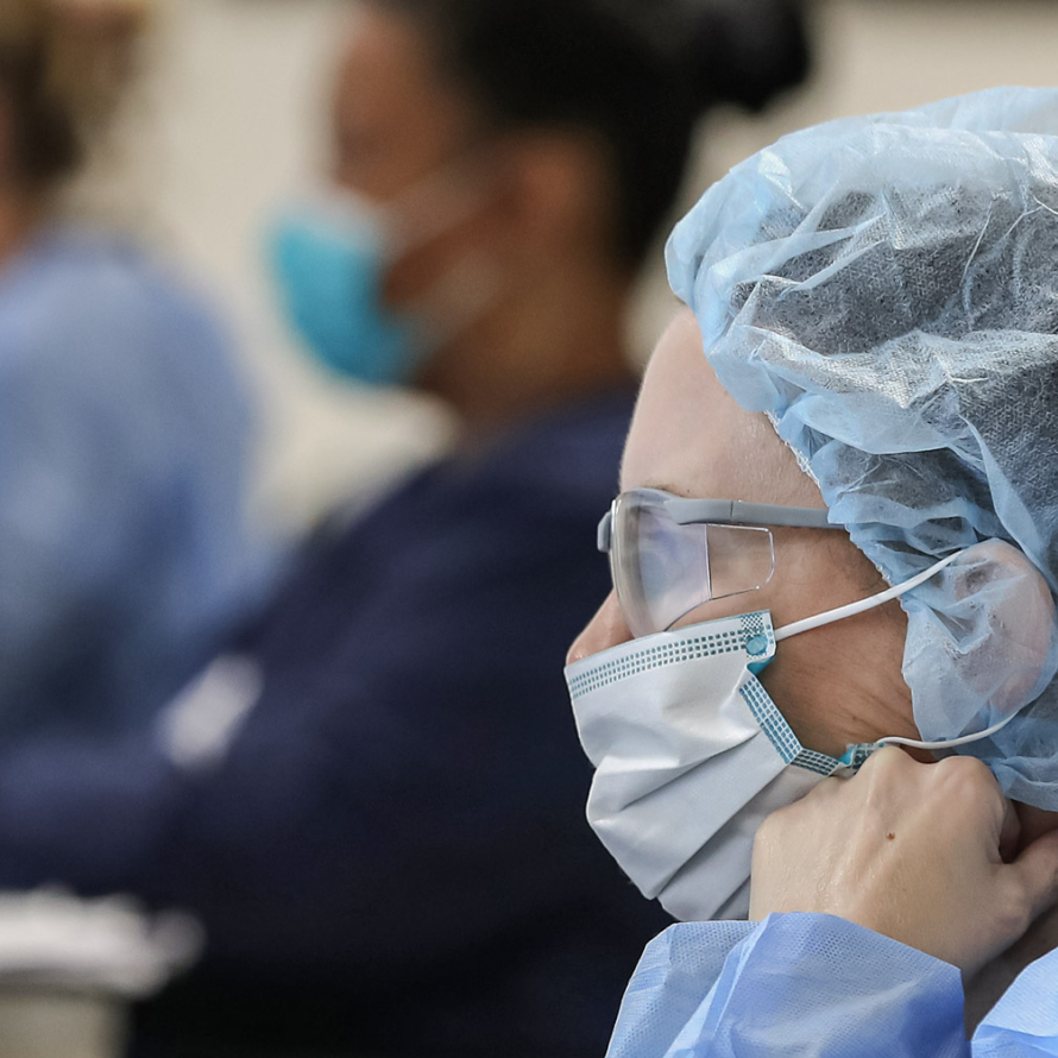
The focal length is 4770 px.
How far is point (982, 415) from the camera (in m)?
1.595
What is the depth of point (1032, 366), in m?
1.591
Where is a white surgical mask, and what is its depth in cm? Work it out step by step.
Pixel: (704, 753)
Endpoints: (606, 844), (948, 559)
Size in the image = sqrt((948 - 606)^2 + (844 - 559)^2) = 445 px
True size: about 15.7 cm
Distance = focal length * true size / size in the image = 4770 * 15.7 / 445 = 168.3 cm
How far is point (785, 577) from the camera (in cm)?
166.5
